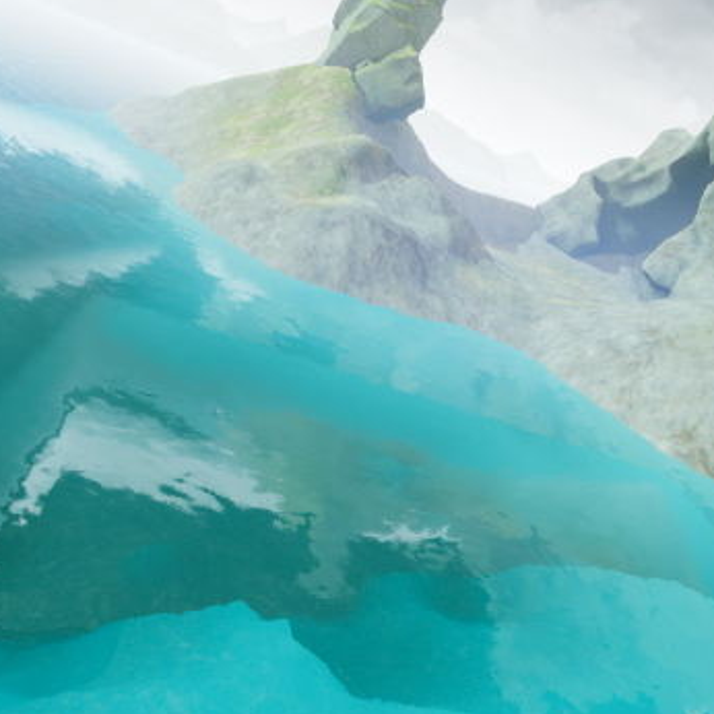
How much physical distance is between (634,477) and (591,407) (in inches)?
226

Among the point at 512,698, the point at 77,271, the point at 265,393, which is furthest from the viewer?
the point at 77,271

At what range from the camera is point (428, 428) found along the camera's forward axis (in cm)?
3566

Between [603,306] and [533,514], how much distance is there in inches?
800

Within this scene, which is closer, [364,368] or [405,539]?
[405,539]

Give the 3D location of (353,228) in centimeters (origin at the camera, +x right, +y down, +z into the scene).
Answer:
(-22, -816, 4244)

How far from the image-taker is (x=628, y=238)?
67581mm

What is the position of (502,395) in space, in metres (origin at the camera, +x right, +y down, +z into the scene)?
(9.01, 2.43, 41.06)

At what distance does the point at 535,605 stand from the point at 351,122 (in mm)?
47599

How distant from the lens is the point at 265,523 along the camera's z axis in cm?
2987

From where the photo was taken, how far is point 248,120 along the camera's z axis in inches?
2401

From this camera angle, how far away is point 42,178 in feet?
179

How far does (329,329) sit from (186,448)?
11312 mm

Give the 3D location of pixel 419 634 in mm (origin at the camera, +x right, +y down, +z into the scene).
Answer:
(1985, 8818, 20647)

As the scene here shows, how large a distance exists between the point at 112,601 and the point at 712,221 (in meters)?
51.4

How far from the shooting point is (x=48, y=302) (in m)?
37.9

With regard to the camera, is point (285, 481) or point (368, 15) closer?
point (285, 481)

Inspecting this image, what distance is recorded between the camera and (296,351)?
36303mm

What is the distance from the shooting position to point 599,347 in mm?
42156

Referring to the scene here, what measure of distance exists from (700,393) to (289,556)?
25.3m

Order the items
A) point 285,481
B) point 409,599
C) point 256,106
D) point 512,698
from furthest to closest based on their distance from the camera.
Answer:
point 256,106, point 285,481, point 409,599, point 512,698

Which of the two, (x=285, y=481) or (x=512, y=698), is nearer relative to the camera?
(x=512, y=698)

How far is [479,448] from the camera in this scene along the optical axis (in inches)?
1351
